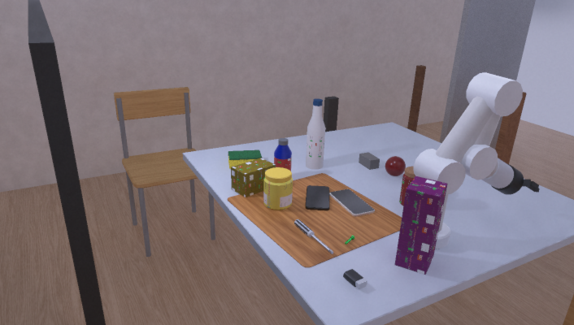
I want the one farther from the camera, the phone @ (x=352, y=202) or the bottle @ (x=315, y=137).
the bottle
Based on this photo, what's the distance between the jar @ (x=278, y=188) and the bottle @ (x=315, y=137)?
0.3m
Compared with pixel (x=240, y=288), is the jar @ (x=278, y=188) farther from the camera? True or false?
false
How much farther off is the sponge @ (x=242, y=157) than pixel (x=520, y=249)?
0.4m
